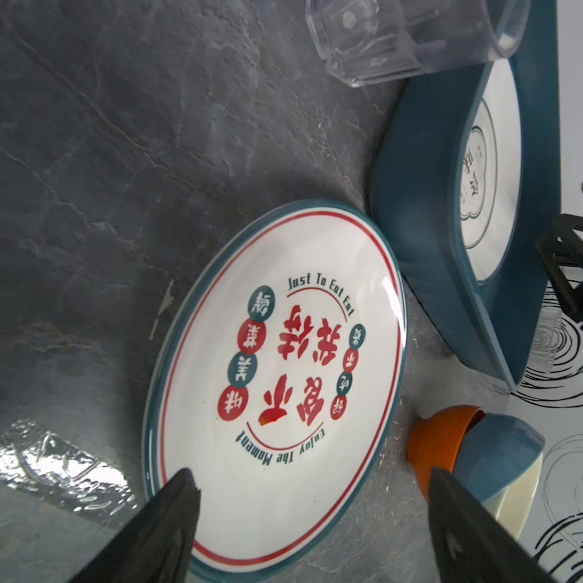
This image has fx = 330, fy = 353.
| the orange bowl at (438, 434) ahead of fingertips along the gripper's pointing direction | 16.8 centimetres. |
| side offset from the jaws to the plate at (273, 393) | Left: 2.2 centimetres. |
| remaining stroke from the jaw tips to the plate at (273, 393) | 8.5 centimetres. |
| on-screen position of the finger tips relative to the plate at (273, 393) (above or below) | Below. |
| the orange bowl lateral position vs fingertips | Right: 12.7 centimetres. |
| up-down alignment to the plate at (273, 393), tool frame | Down: 4.5 centimetres. |
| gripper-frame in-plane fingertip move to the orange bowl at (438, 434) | Right: 12.7 centimetres, down: 17.1 centimetres. |
